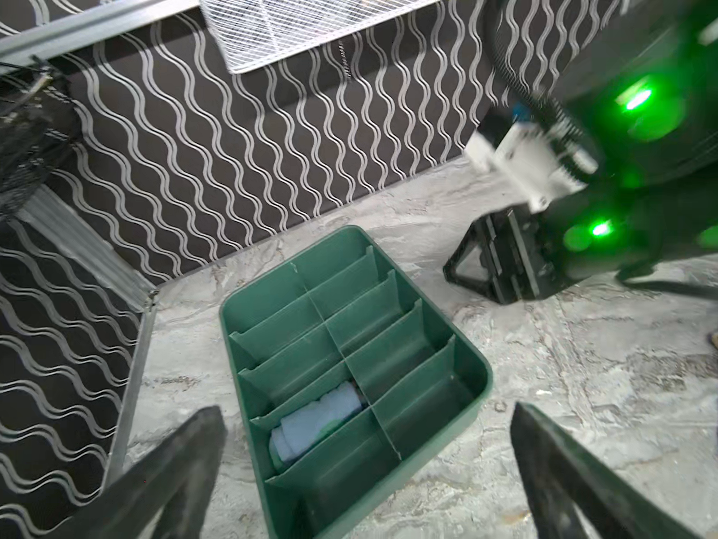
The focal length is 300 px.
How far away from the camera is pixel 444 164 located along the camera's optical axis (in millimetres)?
672

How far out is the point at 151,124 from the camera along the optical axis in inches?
19.81

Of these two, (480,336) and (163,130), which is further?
(163,130)

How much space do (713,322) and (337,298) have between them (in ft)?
1.516

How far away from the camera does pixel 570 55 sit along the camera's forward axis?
2.126ft

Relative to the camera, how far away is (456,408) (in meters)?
0.355

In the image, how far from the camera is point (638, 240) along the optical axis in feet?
0.543

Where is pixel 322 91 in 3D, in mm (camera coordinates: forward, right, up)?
(550, -67, 312)

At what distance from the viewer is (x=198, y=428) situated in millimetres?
89

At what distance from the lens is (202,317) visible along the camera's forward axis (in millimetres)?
553

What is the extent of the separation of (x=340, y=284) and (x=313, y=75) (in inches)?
14.13

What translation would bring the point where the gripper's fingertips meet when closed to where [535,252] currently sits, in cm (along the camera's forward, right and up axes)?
(10.8, 12.0, 5.7)

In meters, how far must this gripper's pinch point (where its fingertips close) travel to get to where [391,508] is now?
0.284

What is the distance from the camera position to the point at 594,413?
1.039 feet

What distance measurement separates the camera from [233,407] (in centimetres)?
43.5

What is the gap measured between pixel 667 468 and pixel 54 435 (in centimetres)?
69.8

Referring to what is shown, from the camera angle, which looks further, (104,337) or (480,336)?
(104,337)

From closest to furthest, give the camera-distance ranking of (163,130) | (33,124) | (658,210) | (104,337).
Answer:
1. (658,210)
2. (33,124)
3. (163,130)
4. (104,337)

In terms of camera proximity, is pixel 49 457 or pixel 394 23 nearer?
pixel 49 457

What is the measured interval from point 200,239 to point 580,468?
27.68 inches

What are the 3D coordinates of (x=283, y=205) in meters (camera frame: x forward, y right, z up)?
(0.659, -0.164, 0.132)

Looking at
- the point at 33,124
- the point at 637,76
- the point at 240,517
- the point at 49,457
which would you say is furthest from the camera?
the point at 49,457

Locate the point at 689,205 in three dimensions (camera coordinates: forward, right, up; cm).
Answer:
(14.2, 16.4, 3.0)

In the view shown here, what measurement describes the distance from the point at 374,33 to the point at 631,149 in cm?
52.5

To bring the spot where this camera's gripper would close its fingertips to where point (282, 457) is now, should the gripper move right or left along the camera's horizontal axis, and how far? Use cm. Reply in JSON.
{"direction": "left", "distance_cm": 8.1}

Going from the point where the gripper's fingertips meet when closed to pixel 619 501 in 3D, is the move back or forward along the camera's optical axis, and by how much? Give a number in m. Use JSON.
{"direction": "back", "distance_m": 0.036}

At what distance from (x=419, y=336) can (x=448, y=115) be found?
1.588 feet
